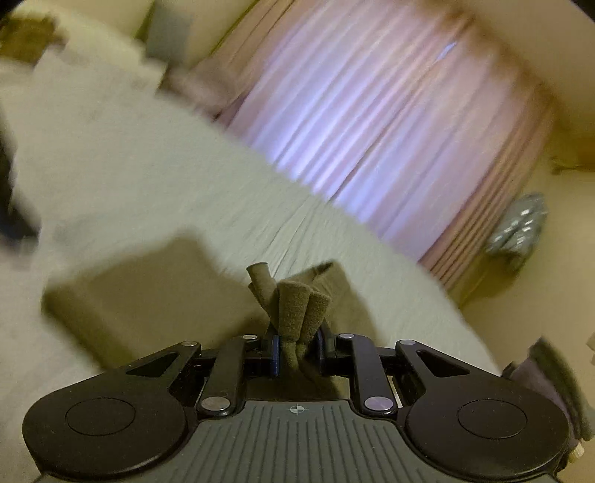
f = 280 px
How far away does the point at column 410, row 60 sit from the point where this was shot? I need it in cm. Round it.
about 153 cm
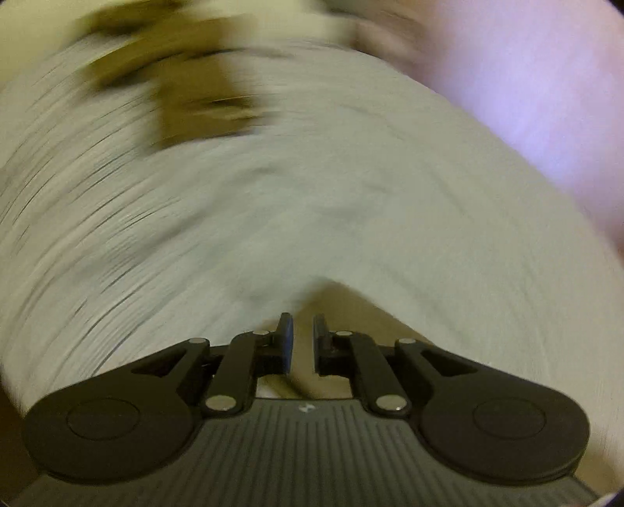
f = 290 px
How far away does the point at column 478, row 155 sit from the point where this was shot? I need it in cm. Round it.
about 68 cm
